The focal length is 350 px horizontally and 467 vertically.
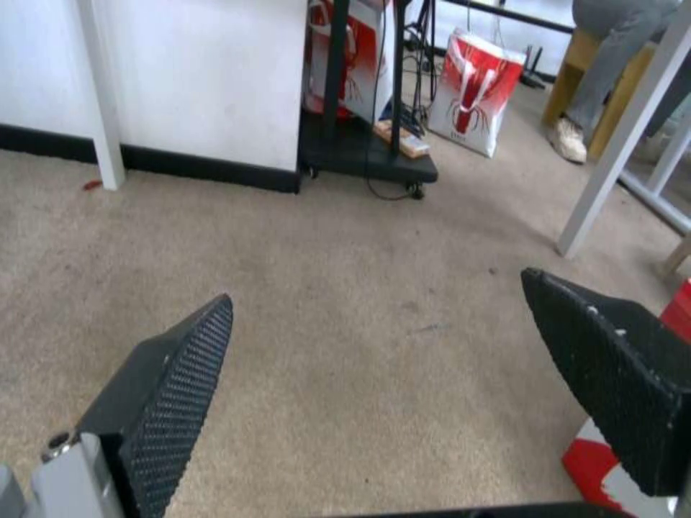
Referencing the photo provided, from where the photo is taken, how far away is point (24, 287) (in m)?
0.591

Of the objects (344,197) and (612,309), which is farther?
(344,197)

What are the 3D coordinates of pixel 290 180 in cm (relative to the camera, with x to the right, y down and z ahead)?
(-14.9, -17.0, 93.7)

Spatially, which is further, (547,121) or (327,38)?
(547,121)

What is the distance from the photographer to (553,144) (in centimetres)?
172.7

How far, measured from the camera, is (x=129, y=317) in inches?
23.29

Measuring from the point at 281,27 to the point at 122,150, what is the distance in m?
0.458

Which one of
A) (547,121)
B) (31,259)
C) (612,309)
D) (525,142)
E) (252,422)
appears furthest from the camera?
(547,121)

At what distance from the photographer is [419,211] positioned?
1.027 m

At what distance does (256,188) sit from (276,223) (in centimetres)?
13.5

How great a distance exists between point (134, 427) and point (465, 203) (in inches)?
44.93

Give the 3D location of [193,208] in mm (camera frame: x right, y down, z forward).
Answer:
(-362, -102, 828)

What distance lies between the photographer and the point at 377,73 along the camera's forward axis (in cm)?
99.6

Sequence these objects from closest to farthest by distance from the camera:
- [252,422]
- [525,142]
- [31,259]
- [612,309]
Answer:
[612,309], [252,422], [31,259], [525,142]

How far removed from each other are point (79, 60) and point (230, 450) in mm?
659

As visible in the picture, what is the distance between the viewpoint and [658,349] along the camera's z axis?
0.077 metres

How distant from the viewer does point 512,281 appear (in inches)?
34.84

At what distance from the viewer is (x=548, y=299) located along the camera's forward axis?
4.15 inches

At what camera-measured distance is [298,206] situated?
0.918m

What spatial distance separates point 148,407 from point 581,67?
2210 millimetres

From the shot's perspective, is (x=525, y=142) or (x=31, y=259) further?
(x=525, y=142)

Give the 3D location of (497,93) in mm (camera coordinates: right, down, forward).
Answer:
(580, -495, 1334)

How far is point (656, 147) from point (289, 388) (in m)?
2.320
